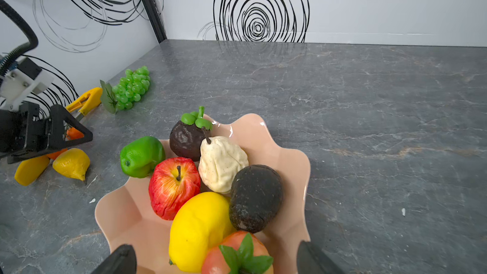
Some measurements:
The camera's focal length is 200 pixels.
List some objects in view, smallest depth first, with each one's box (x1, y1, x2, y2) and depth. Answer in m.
dark avocado: [229, 165, 284, 233], 0.197 m
yellow lemon: [169, 192, 235, 272], 0.211 m
red apple: [149, 157, 201, 220], 0.239 m
dark avocado: [169, 120, 211, 161], 0.268 m
green grape bunch: [100, 66, 151, 113], 0.510 m

